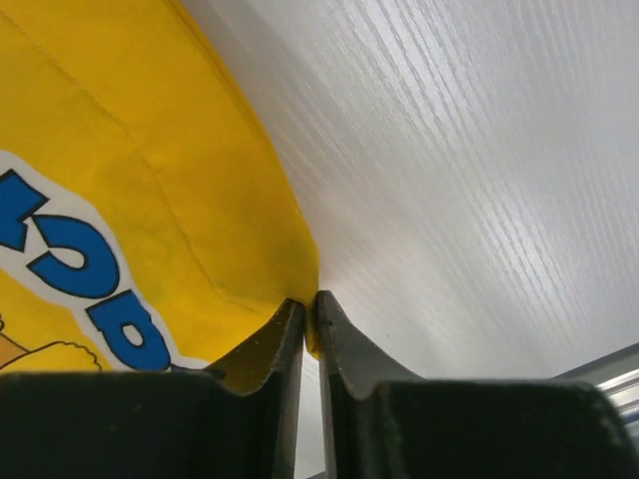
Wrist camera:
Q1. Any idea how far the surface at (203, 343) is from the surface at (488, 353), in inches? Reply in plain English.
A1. About 6.9 in.

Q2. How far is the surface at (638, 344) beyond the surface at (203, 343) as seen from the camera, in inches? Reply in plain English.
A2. The gap is 2.8 in.

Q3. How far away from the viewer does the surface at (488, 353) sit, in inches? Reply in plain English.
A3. Somewhere near 9.7 in.

